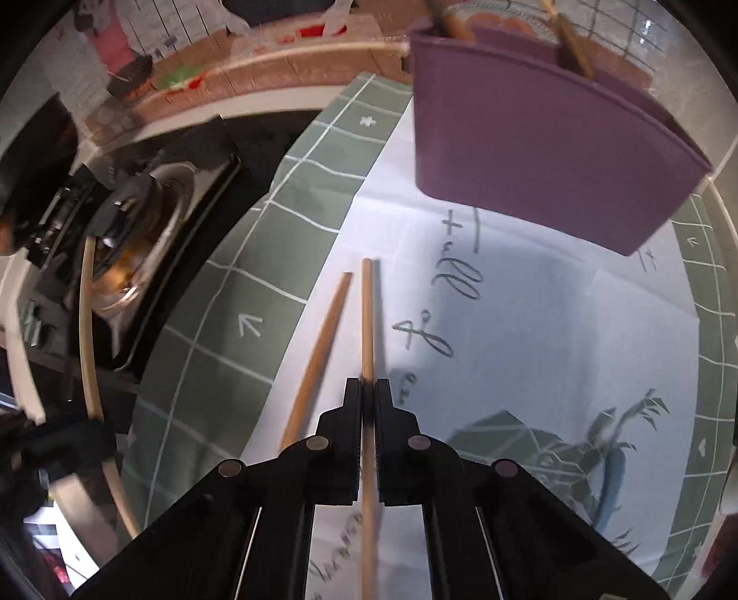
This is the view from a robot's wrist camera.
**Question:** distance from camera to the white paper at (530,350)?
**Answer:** 12.7 cm

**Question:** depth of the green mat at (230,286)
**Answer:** 14.2 cm

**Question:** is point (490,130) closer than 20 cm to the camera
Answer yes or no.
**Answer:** Yes

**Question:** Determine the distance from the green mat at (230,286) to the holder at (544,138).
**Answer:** 17.9 cm

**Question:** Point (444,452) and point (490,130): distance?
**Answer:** 13.8 cm

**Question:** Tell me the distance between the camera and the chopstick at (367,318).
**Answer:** 14.0 cm

